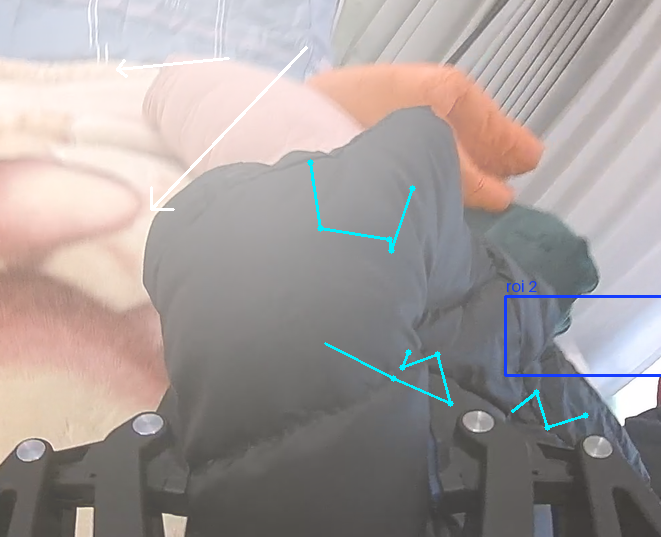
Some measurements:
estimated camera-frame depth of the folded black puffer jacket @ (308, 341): 8.5 cm
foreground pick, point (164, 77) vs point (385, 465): point (385, 465)
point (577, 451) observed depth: 7.2 cm
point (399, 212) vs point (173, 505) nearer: point (173, 505)
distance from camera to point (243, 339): 8.5 cm
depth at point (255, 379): 8.3 cm
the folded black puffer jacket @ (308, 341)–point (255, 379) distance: 1.4 cm
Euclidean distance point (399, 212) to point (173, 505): 8.6 cm
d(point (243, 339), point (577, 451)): 7.7 cm
